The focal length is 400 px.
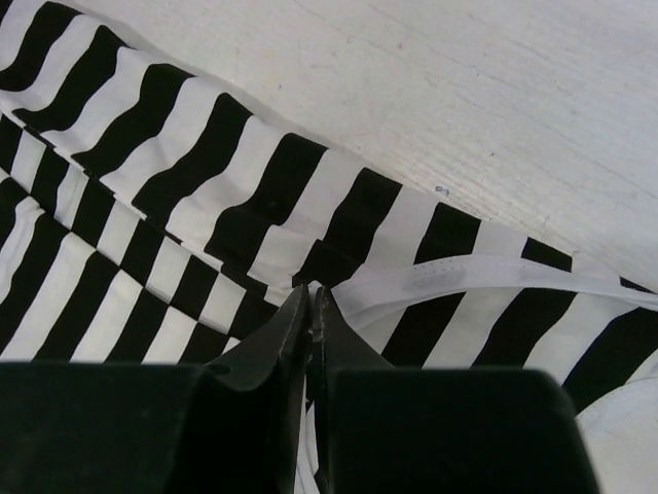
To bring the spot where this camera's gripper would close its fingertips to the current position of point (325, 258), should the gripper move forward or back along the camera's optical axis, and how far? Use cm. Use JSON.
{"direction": "forward", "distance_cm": 4.7}

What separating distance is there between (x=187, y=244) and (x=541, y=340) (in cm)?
17.7

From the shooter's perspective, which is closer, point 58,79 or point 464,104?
point 464,104

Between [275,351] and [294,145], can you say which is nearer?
[275,351]

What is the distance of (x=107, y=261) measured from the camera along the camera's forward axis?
0.765 feet

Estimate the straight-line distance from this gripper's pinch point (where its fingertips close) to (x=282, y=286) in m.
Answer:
0.055

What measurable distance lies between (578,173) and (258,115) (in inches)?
6.09

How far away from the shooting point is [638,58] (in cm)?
17.0

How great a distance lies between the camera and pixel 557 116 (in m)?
0.178

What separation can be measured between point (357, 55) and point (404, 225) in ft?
0.284

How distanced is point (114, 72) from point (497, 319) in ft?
0.780

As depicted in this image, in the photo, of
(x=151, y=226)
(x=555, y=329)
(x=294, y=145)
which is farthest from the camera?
(x=151, y=226)

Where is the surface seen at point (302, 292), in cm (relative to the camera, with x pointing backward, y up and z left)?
(-13.7, -1.3, 0.9)

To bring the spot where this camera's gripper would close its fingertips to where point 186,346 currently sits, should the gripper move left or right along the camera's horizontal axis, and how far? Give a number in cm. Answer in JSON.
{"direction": "left", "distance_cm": 7.3}

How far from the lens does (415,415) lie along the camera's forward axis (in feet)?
0.101

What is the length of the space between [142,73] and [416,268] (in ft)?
0.588

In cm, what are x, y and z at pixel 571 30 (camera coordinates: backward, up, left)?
(-17.5, 9.8, -10.6)

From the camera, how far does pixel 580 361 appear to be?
17.3 centimetres

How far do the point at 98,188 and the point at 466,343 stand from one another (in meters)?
0.216

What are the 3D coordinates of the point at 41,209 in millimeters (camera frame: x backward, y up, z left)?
(-241, 27, 175)

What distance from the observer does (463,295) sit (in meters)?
0.184

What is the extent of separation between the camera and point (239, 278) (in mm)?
207

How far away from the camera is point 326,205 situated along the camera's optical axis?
0.200 m

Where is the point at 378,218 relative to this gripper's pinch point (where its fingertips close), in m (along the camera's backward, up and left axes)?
(-0.045, 0.033, -0.030)

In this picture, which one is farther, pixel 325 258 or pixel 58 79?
pixel 58 79

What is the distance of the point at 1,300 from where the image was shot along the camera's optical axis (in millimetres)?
253

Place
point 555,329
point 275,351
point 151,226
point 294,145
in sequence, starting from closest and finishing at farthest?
point 275,351
point 555,329
point 294,145
point 151,226
